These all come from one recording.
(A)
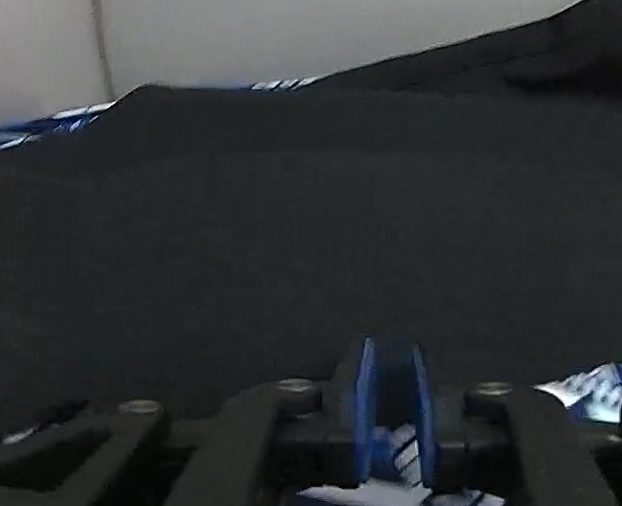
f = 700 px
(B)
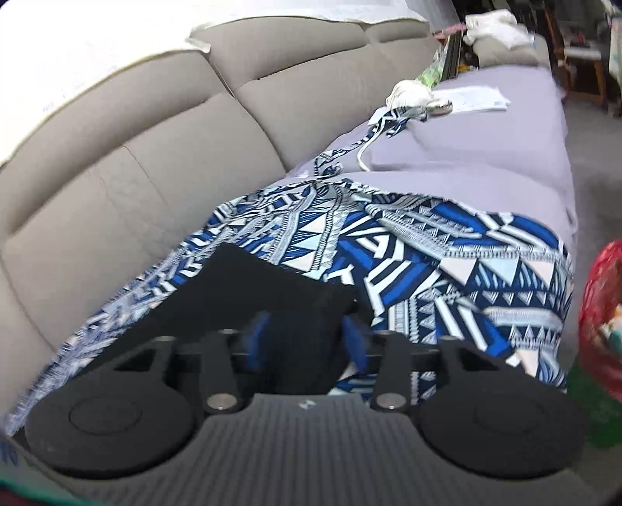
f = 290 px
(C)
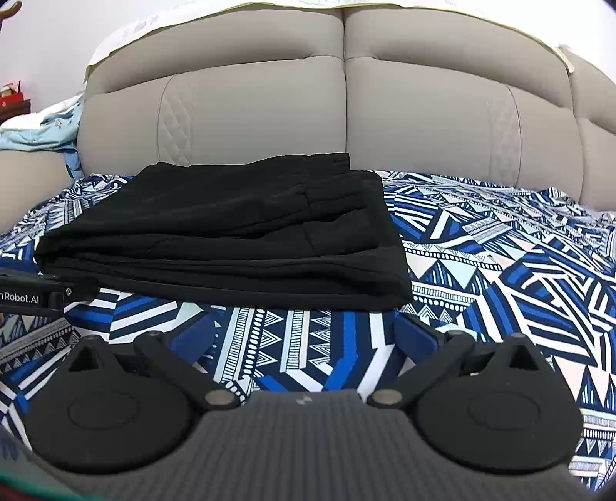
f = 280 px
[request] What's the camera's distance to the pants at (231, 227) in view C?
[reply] 7.8 in
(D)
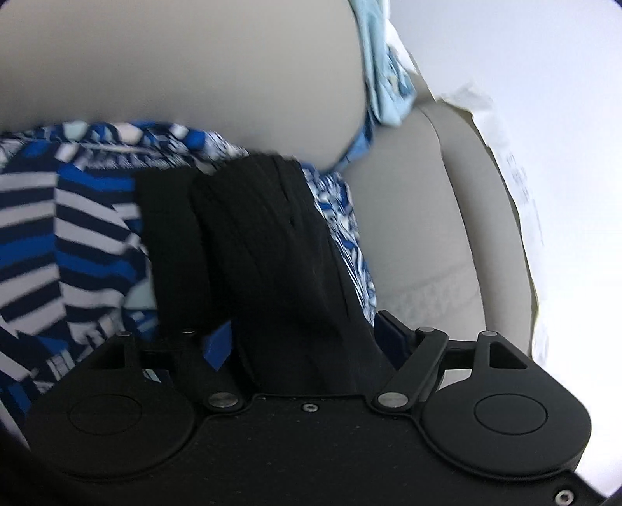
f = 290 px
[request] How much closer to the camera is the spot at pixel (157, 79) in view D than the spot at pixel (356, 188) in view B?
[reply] 7.6 in
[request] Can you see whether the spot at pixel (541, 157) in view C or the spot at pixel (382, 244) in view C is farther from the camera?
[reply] the spot at pixel (541, 157) in view C
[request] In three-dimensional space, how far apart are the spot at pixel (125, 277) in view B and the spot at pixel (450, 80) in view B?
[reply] 45.3 in
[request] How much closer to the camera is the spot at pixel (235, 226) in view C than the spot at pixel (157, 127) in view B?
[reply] 11.6 in
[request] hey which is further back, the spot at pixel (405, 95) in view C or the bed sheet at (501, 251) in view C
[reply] the spot at pixel (405, 95) in view C
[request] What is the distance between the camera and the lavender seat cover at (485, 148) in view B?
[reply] 13.8 in
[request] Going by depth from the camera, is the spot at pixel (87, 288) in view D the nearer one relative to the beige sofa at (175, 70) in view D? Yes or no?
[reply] yes
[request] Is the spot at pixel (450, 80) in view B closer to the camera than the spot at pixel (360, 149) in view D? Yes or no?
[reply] no
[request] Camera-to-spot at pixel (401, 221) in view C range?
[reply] 10.2 in
